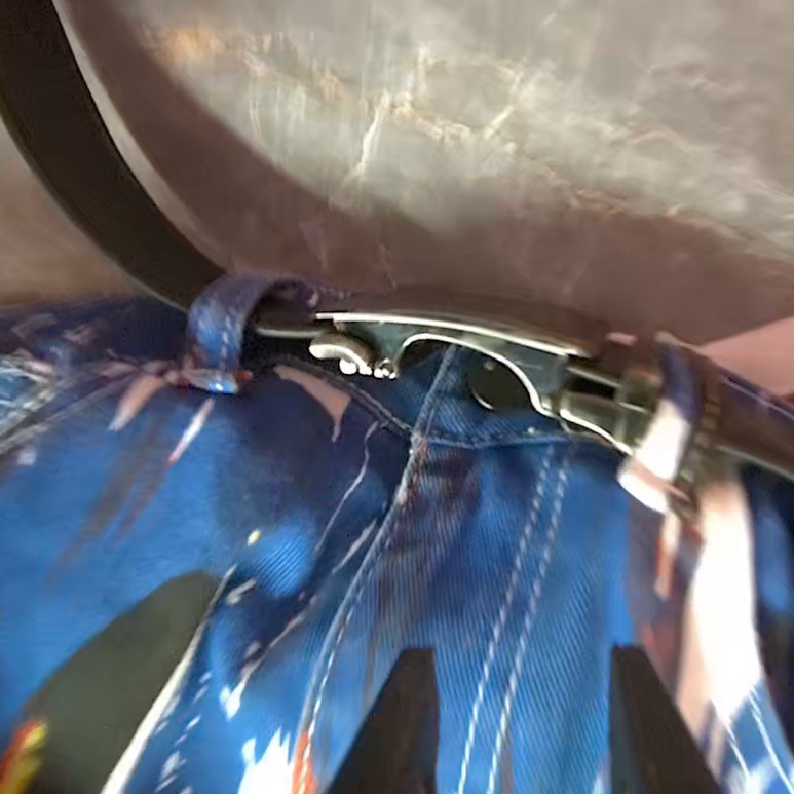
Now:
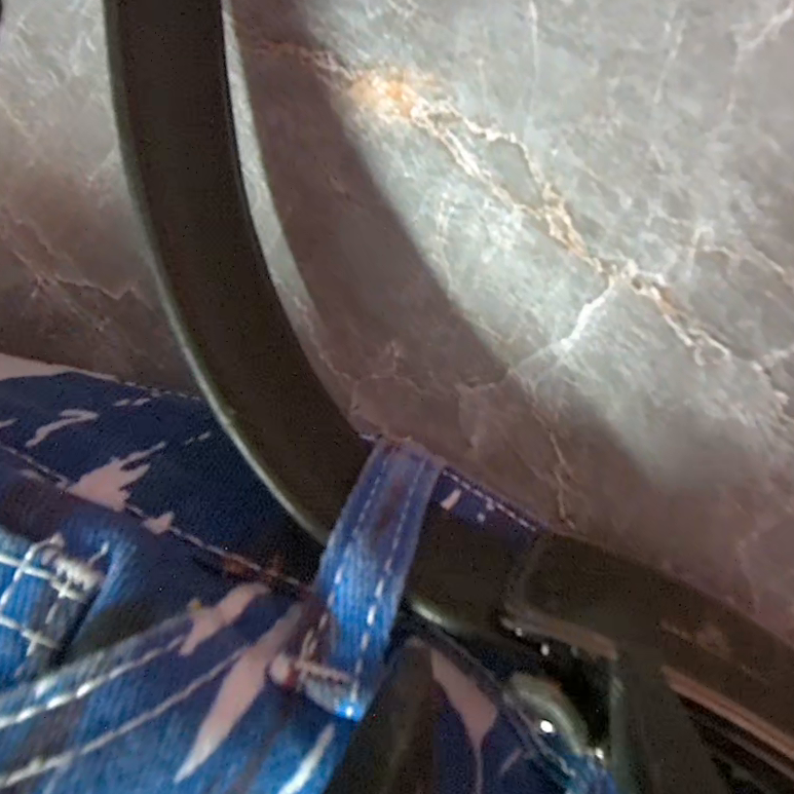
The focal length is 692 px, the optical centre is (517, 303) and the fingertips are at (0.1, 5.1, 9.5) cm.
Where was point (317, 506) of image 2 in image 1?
[185, 295]
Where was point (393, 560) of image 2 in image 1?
[236, 306]
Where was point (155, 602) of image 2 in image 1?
[89, 363]
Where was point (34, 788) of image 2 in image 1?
[29, 441]
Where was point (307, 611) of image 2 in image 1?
[186, 347]
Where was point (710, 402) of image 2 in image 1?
[466, 169]
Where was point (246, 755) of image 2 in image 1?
[156, 415]
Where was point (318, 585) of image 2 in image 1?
[190, 331]
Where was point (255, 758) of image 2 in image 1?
[162, 416]
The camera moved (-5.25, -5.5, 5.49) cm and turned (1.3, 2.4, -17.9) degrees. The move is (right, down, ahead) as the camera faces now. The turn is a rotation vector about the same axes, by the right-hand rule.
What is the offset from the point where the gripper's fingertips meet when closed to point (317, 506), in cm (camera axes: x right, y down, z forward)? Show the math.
Match in image 1: (185, 295)
Lens distortion: small
Without the rotation = (185, 295) rotated by (-1.3, -2.4, 17.9) degrees = (166, 202)
Parallax in y = 202 - 506 = -304 px
Pixels from centre = 202 - 303 = -101 px
Depth = (focal length * move down - pixels from centre * move ahead) / parallax = (692 * (-5.5) - (-101) * 5.49) / (-304) = (-3806 - (-554.49)) / (-304) = -3251.51 / (-304) = 10.7 cm
Right of the camera ~ -3.1 cm
Down from the camera ~ 2.9 cm
From the fingertips = (right, down, depth) - fingertips = (-3.1, 2.9, 10.7) - (0.1, 5.1, 9.5) = (-3.2, -2.2, 1.2) cm
Between the fingers? no
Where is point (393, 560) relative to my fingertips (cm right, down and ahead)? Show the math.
Match in image 1: (236, 306)
Lens distortion: small
Without the rotation = (236, 306) rotated by (-1.3, -2.4, 17.9) degrees = (213, 229)
Parallax in y = 229 - 560 = -331 px
Pixels from centre = 229 - 303 = -74 px
Depth = (focal length * move down - pixels from centre * move ahead) / parallax = (692 * (-5.5) - (-74) * 5.49) / (-331) = (-3806 - (-406.26)) / (-331) = -3399.74 / (-331) = 10.3 cm
Right of the camera ~ -1.8 cm
Down from the camera ~ 3.6 cm
From the fingertips = (right, down, depth) - fingertips = (-1.8, 3.6, 10.3) - (0.1, 5.1, 9.5) = (-1.9, -1.5, 0.8) cm
Between the fingers? maybe
